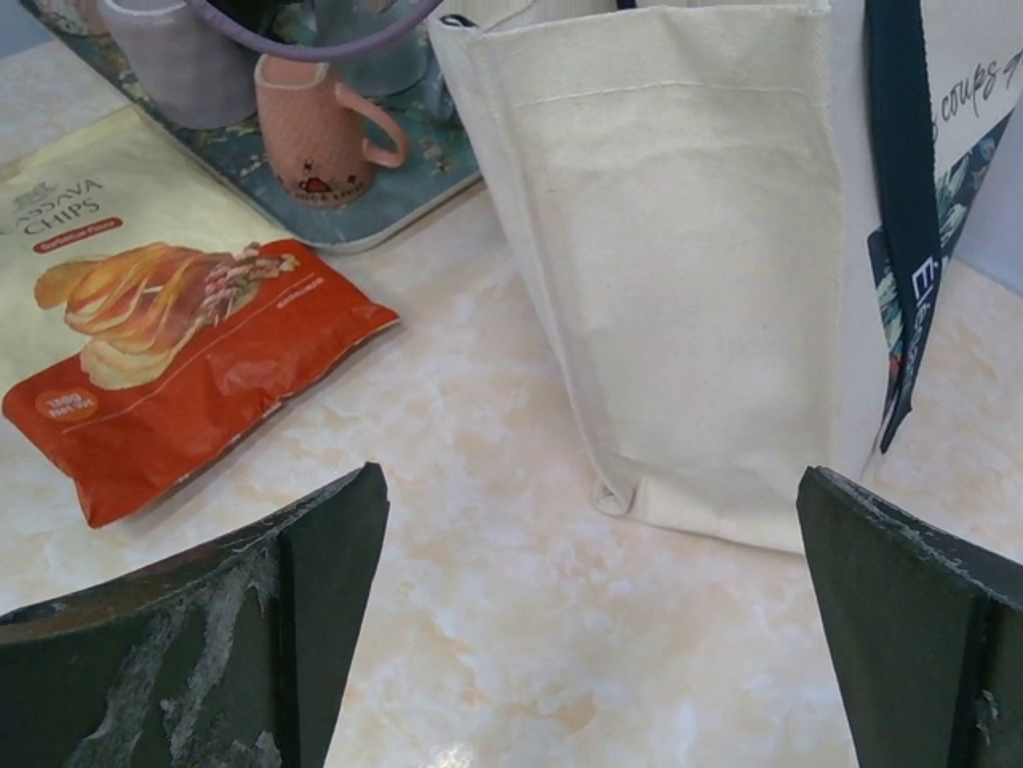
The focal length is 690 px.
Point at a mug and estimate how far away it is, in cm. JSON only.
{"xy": [325, 159], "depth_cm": 46.1}
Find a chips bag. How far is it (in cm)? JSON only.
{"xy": [143, 316], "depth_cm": 41.1}
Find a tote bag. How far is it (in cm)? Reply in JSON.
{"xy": [668, 119], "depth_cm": 26.3}
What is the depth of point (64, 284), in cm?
40.8
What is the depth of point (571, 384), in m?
0.336
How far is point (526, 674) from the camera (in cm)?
34.2
